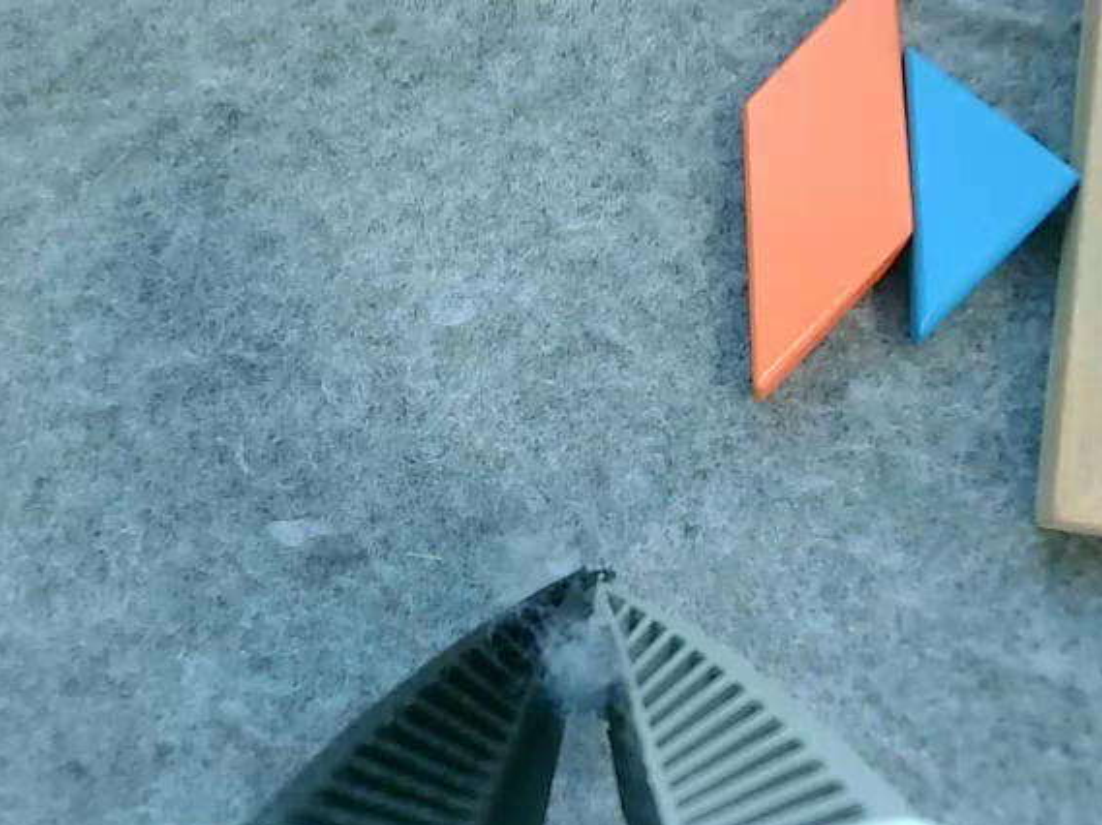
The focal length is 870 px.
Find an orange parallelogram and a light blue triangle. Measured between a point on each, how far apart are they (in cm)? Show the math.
Orange parallelogram: pixel (827, 184), depth ≈ 13.6 cm
Light blue triangle: pixel (973, 184), depth ≈ 13.2 cm
Gap in the image plane ≈ 2.1 cm
Depth gap = 13.6 − 13.2 = 0.4 cm
Straight-line distance = √(gap in the image plane² + depth gap²) = √(2.1² + 0.4²) = 2.1 cm
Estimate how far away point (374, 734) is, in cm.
9.5
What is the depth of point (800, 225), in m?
0.136
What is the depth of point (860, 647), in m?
0.133
